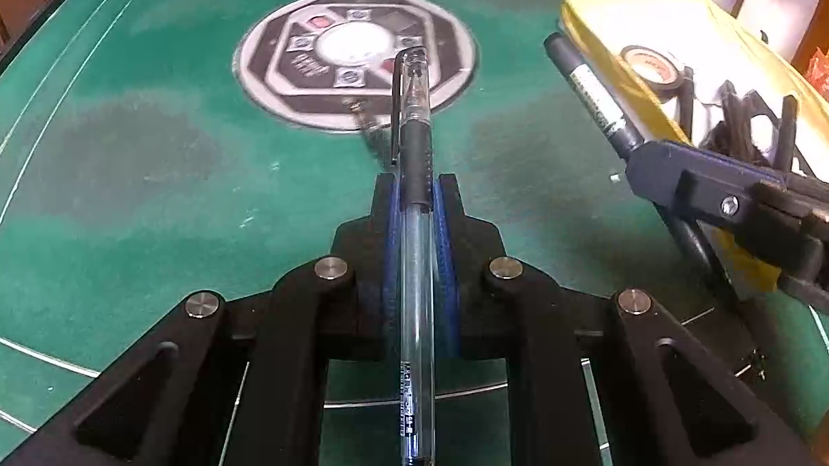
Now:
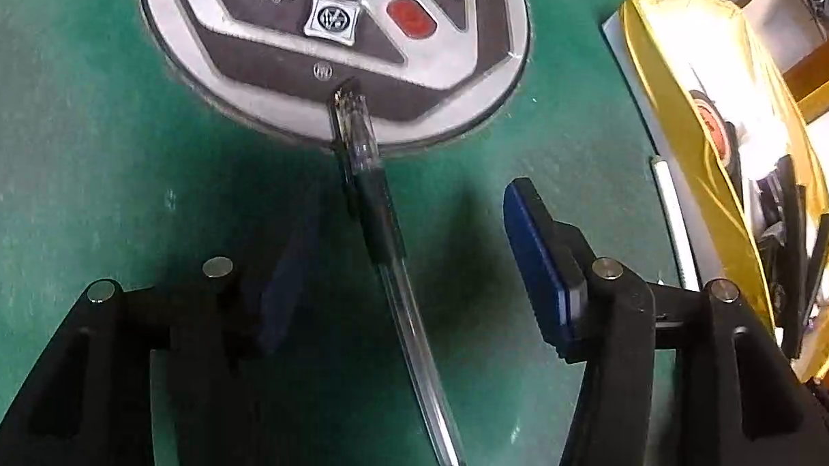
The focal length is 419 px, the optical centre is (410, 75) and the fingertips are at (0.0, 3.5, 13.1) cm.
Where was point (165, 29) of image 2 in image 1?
[260, 100]
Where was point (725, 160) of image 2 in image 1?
[668, 81]
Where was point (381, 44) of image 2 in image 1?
[379, 82]
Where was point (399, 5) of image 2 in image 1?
[387, 62]
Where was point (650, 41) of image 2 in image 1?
[581, 23]
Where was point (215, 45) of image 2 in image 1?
[289, 100]
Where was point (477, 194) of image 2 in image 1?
[446, 140]
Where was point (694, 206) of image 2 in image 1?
[634, 117]
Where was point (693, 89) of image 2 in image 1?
[630, 45]
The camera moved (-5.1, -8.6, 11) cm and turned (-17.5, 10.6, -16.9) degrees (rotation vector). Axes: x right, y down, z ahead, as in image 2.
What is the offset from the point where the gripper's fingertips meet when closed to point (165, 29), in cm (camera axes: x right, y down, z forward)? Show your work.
Same point in image 1: (260, 100)
Lens distortion: large, but it has little effect on this depth
Without the rotation = (260, 100) rotated by (17.5, -10.6, 16.9) degrees = (175, -97)
Parallax in y = -97 − 29 = -126 px
Pixels from centre = -97 − 75 = -172 px
Depth = (focal length × move down − pixels from centre × move ahead) / parallax = (419 × (-8.6) − (-172) × 11) / (-126) = (-3603.4 − (-1892)) / (-126) = -1711.4 / (-126) = 13.6 cm
Right of the camera ≈ -9.1 cm
Down from the camera ≈ -1.7 cm
Offset = (right, down, depth) − fingertips = (-9.1, -1.7, 13.6) − (0.0, 3.5, 13.1) = (-9.1, -5.2, 0.5) cm
Would closing now pinch that exact spot? no
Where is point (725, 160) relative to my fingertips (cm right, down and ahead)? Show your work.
Same point in image 1: (668, 81)
Lens distortion: too large to triangulate
Depth ≈ 20.3 cm
Right of the camera ≈ 19.6 cm
Down from the camera ≈ 5.3 cm
Offset = (right, down, depth) − fingertips = (19.6, 5.3, 20.3) − (0.0, 3.5, 13.1) = (19.6, 1.8, 7.2) cm
Would closing now pinch that exact spot? no
